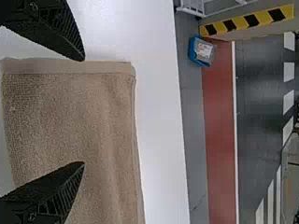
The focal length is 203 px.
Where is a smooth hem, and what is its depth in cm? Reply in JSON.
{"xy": [66, 66], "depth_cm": 23.4}
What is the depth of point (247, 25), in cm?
174.7
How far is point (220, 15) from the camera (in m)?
1.824
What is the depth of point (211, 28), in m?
1.937
